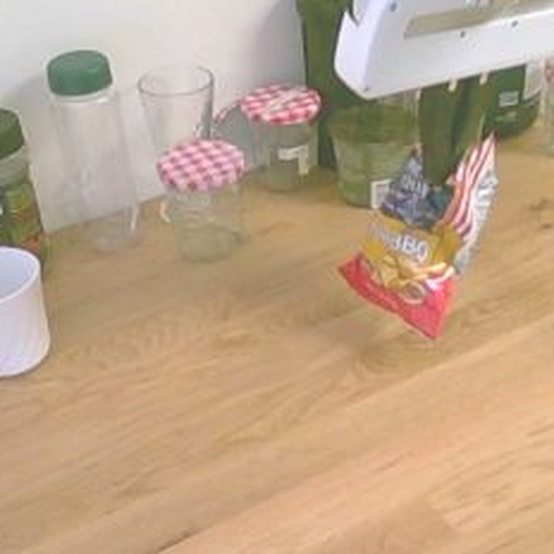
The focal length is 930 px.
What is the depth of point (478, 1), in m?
0.60
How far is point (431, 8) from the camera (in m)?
0.59
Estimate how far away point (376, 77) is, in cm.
60.7
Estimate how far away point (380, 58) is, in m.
0.60
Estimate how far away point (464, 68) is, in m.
0.64
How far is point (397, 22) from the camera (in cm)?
58.8
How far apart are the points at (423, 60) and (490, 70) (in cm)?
7.2
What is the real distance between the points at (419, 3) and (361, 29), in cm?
3.9
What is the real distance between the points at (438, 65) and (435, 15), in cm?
3.6
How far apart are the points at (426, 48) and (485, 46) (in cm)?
5.2
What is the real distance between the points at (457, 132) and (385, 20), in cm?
13.8
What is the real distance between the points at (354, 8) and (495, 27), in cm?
11.0
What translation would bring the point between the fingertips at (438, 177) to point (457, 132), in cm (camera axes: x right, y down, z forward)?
0.8, -2.9, -3.6
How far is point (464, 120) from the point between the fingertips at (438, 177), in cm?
5.7
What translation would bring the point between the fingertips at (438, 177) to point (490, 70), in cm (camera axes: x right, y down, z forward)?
2.6, -6.9, -6.2
